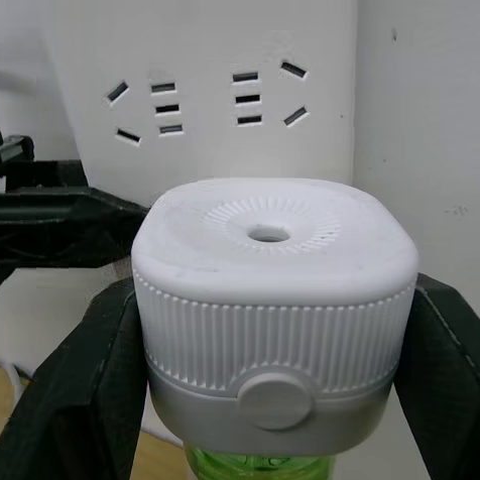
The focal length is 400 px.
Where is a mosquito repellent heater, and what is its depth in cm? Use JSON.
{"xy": [270, 301], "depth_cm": 6.4}
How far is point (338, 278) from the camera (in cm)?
6.5
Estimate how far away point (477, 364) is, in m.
0.061
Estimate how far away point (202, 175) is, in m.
0.121
